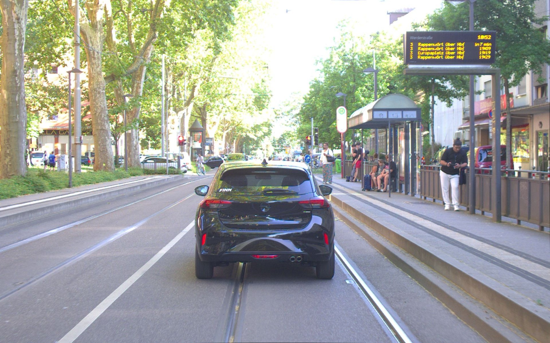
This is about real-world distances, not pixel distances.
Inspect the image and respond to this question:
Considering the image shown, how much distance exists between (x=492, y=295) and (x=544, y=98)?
1660 inches

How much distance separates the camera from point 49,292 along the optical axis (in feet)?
36.1

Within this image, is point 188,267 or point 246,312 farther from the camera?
point 188,267

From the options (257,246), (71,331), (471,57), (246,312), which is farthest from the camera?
(471,57)

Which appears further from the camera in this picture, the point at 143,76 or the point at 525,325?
the point at 143,76

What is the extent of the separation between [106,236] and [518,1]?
81.5ft

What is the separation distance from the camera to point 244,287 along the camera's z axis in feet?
37.0

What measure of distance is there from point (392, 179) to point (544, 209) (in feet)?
52.1

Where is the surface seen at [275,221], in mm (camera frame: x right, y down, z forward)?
(24, 602, 11113)

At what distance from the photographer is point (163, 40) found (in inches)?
2366

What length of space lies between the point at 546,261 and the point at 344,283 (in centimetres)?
236

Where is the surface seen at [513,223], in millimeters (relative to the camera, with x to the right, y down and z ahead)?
(4342, 992, 17727)

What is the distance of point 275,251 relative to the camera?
11080 millimetres

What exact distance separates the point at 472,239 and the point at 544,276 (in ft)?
14.1

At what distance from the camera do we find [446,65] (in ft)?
58.5

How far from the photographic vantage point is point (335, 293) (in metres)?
10.9

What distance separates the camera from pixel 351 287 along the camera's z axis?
37.8 feet

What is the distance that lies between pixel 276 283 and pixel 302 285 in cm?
41

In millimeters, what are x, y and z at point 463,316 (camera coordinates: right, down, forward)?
(1753, 1359, 9036)

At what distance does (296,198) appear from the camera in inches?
442

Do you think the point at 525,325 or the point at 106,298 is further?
the point at 106,298

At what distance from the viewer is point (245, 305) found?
34.0 feet

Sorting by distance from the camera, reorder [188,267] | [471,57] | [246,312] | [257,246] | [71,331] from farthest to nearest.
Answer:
[471,57] > [188,267] > [257,246] > [246,312] > [71,331]
